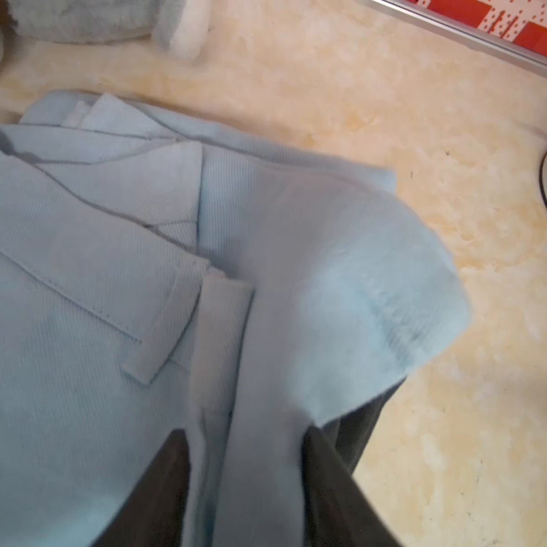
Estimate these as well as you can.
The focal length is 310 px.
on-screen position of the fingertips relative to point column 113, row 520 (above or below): above
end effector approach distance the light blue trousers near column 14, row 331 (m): 0.061
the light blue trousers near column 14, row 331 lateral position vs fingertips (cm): left by 11.4
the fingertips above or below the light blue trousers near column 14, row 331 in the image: below
